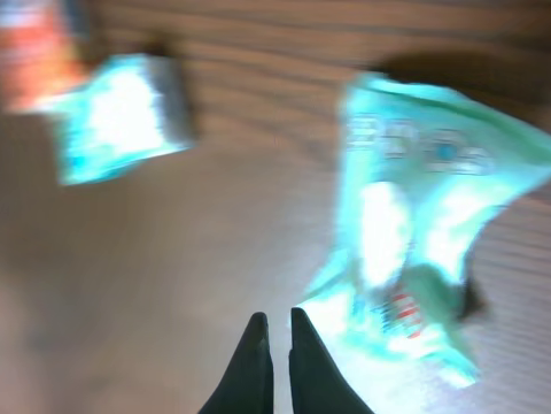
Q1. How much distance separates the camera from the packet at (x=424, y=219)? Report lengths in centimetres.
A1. ~14 cm

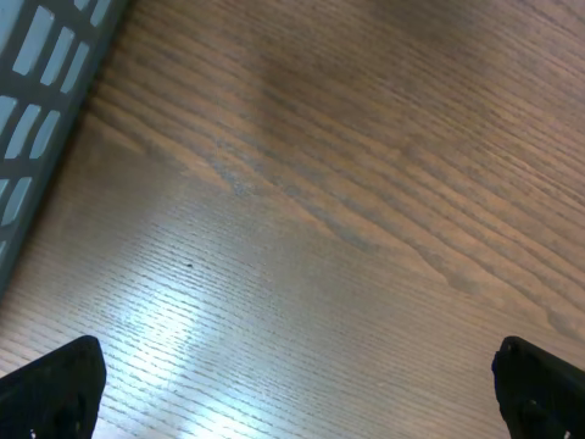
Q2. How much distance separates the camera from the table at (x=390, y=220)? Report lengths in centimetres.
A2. ~27 cm

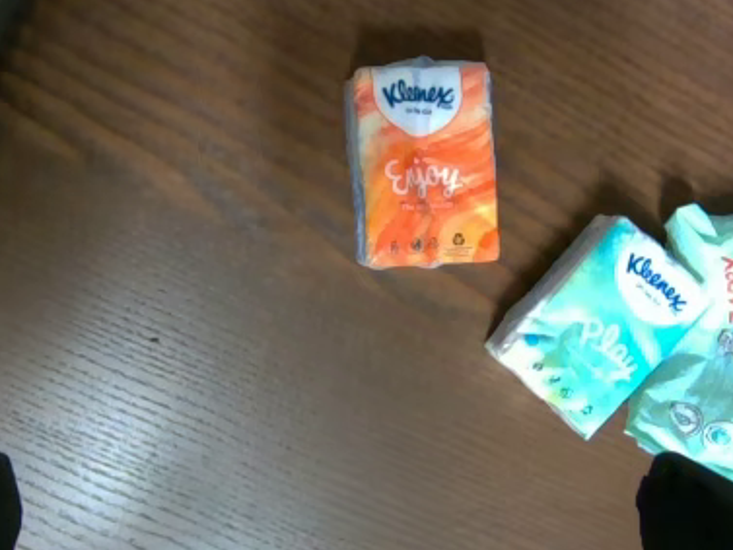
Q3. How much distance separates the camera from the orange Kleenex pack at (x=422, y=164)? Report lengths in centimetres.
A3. ~23 cm

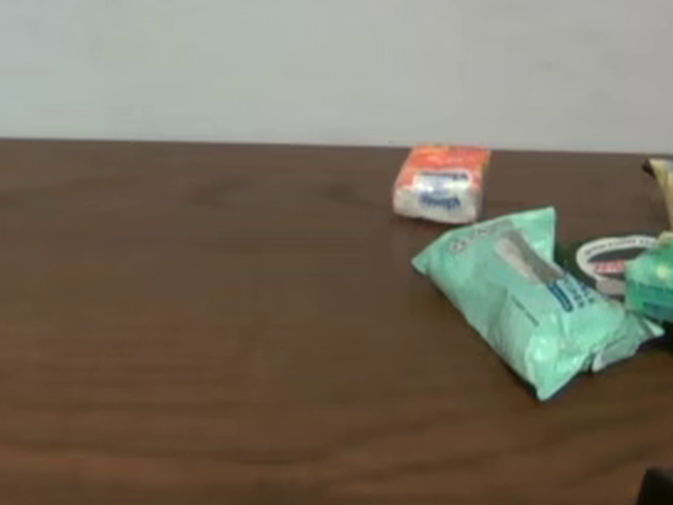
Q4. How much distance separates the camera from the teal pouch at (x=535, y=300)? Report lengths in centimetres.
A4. ~40 cm

